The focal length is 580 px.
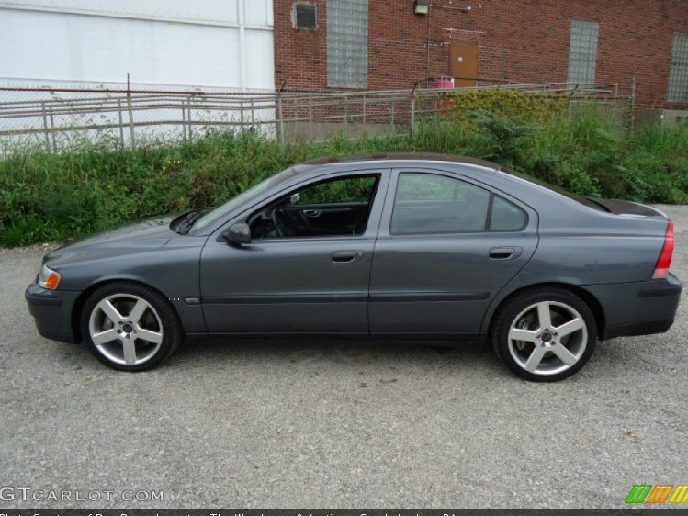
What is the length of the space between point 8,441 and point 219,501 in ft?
4.38

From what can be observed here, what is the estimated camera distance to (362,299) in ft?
12.2

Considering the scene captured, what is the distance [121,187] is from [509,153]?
6273 mm

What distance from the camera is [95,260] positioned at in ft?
12.6

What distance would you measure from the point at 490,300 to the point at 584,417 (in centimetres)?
86

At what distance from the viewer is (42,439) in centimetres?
318

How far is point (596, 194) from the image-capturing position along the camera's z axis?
10010mm

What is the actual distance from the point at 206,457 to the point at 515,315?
2.03 meters

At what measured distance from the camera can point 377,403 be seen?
11.6ft

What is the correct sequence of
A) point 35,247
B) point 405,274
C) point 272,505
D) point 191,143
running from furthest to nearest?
point 191,143
point 35,247
point 405,274
point 272,505

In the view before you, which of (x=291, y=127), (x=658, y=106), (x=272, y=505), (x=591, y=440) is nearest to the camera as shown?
(x=272, y=505)

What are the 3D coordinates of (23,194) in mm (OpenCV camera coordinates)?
(-4421, -882, 8052)

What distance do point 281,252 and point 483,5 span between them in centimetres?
1846

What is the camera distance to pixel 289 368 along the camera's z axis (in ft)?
13.2

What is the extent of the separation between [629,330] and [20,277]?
5980 millimetres

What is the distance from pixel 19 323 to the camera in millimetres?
4950

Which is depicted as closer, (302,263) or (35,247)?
(302,263)

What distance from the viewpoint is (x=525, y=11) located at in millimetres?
20182

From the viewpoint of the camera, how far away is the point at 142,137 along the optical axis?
1040 centimetres

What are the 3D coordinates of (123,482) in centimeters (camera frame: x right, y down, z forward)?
(-106, 108, 282)

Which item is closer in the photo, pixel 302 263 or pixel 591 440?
pixel 591 440

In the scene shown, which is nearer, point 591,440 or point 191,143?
point 591,440

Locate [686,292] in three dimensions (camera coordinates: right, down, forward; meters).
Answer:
(3.38, 0.34, 5.66)
